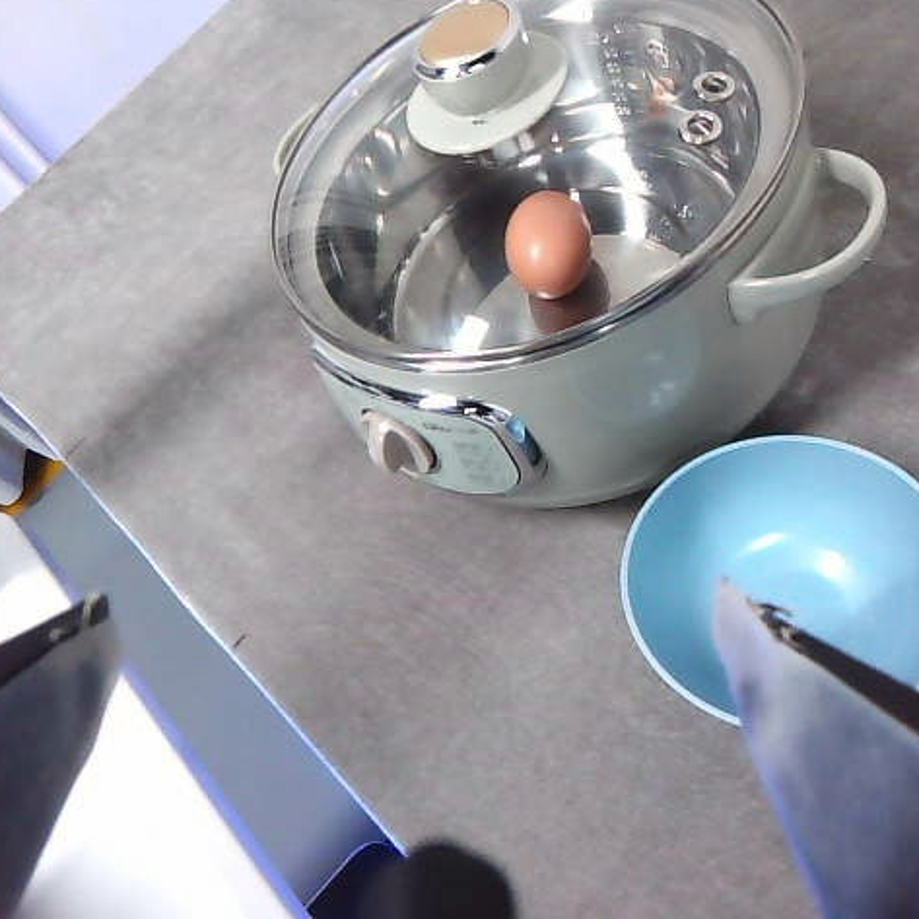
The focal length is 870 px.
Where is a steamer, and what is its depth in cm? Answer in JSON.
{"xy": [566, 403], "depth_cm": 34.5}
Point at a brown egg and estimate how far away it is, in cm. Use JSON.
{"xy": [546, 245], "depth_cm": 41.6}
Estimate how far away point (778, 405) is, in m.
0.43
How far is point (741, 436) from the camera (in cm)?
42.8
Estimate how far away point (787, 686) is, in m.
0.11
